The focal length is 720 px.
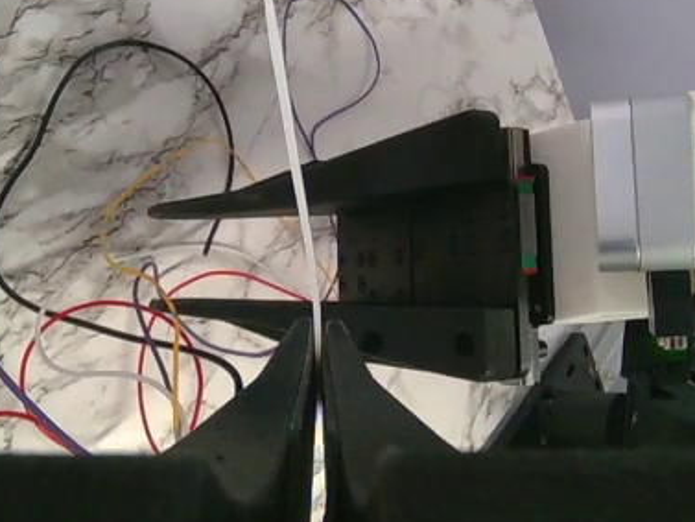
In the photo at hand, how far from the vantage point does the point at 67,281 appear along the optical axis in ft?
1.012

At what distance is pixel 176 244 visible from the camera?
1.152 feet

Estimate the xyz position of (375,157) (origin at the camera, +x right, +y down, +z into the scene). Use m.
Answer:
(0.009, -0.034, 0.235)

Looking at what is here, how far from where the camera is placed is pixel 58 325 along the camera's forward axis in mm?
304

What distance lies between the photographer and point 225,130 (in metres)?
0.382

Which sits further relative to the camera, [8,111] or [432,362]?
[8,111]

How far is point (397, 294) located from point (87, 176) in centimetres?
15.9

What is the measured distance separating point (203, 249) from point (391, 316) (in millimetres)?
158

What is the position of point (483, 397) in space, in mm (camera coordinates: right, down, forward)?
(99, 99, 534)

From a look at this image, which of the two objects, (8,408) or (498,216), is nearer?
(498,216)

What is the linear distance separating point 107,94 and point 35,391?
138 millimetres

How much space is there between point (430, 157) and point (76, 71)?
0.610 ft

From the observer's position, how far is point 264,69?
16.03 inches

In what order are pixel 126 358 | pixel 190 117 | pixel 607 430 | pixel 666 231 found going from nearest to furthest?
pixel 666 231 < pixel 126 358 < pixel 190 117 < pixel 607 430

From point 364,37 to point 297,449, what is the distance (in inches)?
16.87

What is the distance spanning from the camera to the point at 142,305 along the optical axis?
33.4cm

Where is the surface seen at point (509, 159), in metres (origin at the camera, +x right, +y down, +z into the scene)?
(0.049, -0.031, 0.219)

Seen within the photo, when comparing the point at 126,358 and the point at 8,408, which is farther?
the point at 126,358

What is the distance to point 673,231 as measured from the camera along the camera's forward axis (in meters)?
0.169

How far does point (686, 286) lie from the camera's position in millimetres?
174

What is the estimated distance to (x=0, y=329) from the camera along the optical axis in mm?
286

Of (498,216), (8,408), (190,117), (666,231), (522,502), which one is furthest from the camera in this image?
(190,117)

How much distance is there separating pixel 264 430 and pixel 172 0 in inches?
12.91
